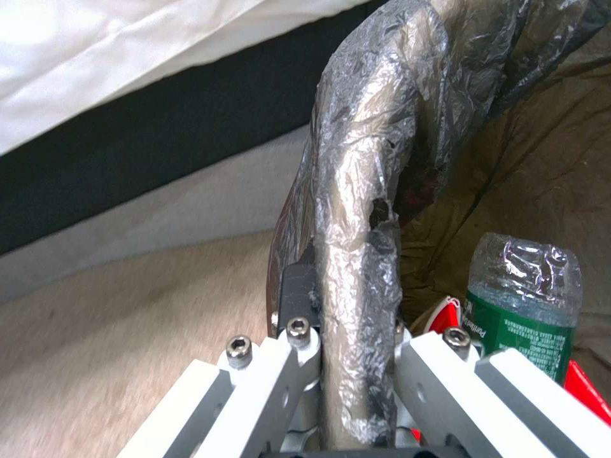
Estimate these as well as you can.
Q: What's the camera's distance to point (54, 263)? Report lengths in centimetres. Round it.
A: 64 cm.
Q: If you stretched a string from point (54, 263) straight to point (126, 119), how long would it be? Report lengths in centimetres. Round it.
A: 39 cm.
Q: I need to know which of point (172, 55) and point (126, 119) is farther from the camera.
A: Point (126, 119).
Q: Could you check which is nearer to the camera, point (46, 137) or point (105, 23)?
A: Point (105, 23).
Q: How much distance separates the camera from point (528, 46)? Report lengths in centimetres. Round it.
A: 14 cm.
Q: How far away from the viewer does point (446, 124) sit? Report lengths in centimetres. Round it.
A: 13 cm.
